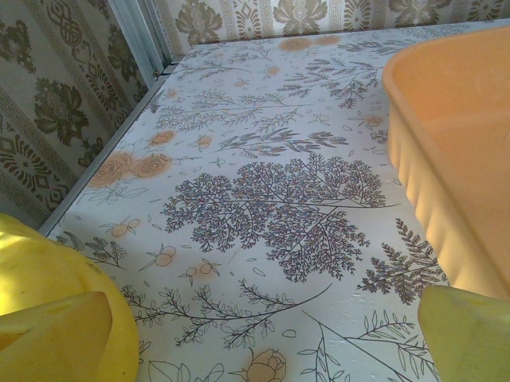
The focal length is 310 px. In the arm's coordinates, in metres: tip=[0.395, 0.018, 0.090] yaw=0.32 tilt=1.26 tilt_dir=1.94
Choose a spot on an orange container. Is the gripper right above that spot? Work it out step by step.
Orange container: at (454, 135)
Spot straight below the gripper: (286, 375)
Offset right in the image ~ 0.134 m
Offset up in the image ~ 0.145 m
Image right, in the arm's axes = (cos(yaw), sin(yaw)) = (cos(0.32), sin(0.32)) = (0.949, 0.315)
Image up, in the arm's axes = (-sin(yaw), cos(yaw)) = (-0.315, 0.949)
Move = offset right * image right + offset up * image up = 0.134 * (0.949, 0.315) + 0.145 * (-0.315, 0.949) = (0.081, 0.180) m
New position = tip + move = (0.395, 0.018) + (0.081, 0.180) = (0.476, 0.198) m
Distance to move = sqrt(0.081**2 + 0.180**2) = 0.197 m
Lined up (within 0.02 m)? 0.197 >= 0.02, so no
